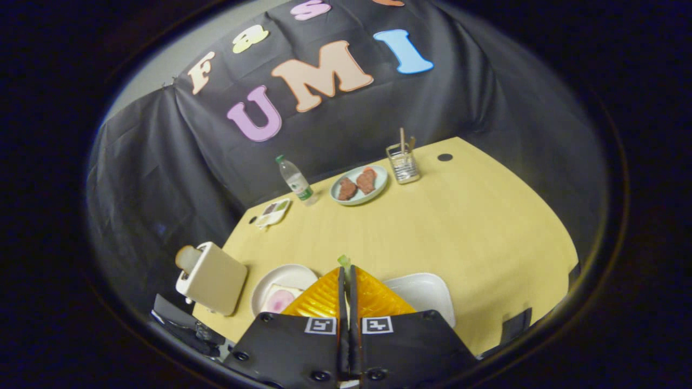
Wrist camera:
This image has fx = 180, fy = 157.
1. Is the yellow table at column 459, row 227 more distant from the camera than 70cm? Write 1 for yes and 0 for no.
0
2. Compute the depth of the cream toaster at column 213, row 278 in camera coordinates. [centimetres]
about 32.0cm
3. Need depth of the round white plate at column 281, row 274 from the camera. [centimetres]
about 38.7cm
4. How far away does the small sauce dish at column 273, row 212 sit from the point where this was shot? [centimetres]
about 71.1cm
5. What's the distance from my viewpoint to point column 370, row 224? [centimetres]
about 45.5cm
